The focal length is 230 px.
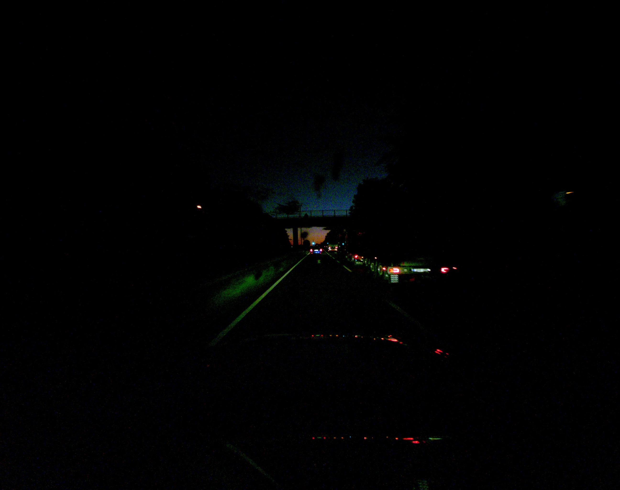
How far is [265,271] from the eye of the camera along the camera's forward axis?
28.8ft

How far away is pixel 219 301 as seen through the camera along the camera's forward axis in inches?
198

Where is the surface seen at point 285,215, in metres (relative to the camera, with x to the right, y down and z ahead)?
(-4.45, -4.34, 35.92)

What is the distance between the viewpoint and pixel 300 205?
55.1 metres

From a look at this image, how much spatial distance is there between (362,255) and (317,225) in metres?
27.4

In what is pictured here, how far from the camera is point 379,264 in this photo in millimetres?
9050

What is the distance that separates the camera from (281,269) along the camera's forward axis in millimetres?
13614

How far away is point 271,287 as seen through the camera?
817 centimetres

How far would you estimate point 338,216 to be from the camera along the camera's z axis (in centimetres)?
3535

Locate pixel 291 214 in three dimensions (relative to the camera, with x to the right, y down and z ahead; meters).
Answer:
(-3.47, -4.37, 35.76)

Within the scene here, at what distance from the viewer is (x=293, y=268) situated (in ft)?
49.0

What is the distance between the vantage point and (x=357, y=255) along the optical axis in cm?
1454

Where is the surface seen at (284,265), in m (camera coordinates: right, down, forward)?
(-1.91, 1.43, 15.00)

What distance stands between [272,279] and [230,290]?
171 inches
